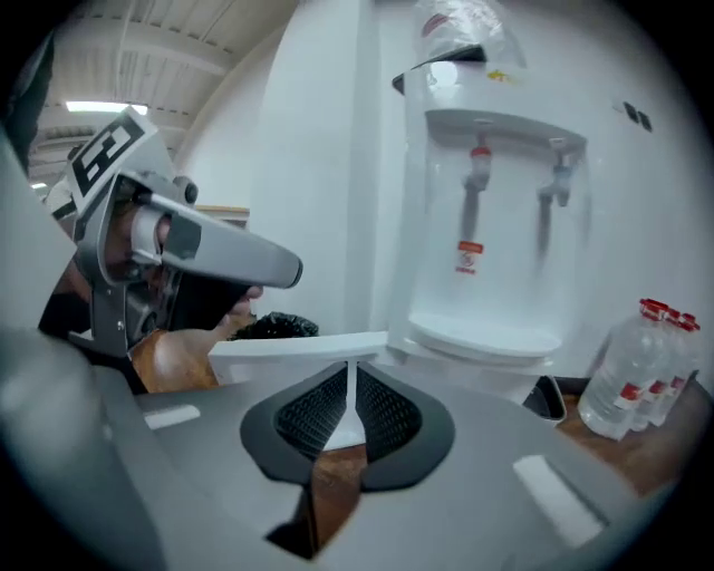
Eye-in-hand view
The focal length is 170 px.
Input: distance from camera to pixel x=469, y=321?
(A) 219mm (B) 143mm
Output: A
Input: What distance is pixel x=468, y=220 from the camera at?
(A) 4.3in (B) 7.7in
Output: B
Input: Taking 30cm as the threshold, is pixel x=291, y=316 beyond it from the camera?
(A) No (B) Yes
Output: B
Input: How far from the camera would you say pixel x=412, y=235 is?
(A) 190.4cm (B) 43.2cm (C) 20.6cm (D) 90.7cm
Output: C
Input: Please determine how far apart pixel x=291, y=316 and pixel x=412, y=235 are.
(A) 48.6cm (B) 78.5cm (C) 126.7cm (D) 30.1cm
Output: A
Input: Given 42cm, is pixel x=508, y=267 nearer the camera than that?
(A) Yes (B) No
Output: A
